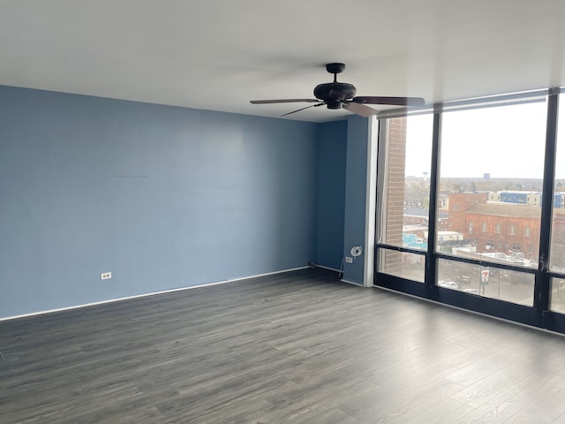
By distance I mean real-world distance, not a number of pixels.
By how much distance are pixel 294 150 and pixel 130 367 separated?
14.4ft

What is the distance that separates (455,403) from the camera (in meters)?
2.99

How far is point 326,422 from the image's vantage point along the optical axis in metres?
2.74

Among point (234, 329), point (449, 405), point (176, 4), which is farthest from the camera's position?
point (234, 329)

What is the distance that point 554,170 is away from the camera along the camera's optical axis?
4285 mm

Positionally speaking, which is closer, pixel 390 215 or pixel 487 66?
pixel 487 66

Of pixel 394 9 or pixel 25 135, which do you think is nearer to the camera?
pixel 394 9

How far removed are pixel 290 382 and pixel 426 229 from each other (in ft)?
10.2

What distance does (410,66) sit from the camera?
350 cm

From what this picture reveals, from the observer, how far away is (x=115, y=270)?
5219 millimetres

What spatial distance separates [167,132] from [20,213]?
199 centimetres

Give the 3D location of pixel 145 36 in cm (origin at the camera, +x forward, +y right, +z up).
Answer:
(283, -94, 120)

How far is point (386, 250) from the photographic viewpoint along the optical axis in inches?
238

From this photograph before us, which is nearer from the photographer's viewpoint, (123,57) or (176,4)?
(176,4)

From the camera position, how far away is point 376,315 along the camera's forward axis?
4863 mm

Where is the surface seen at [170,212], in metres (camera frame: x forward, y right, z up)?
(5.66, -1.53, -0.01)

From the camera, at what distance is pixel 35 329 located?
427 cm

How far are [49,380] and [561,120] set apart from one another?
17.4ft

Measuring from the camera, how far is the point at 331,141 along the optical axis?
697 centimetres

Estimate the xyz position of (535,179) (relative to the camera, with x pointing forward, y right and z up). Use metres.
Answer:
(4.45, 2.73, 0.35)

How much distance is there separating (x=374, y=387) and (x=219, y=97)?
11.7ft

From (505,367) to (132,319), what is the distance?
3765mm

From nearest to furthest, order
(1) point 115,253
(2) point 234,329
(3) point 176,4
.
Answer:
(3) point 176,4 < (2) point 234,329 < (1) point 115,253
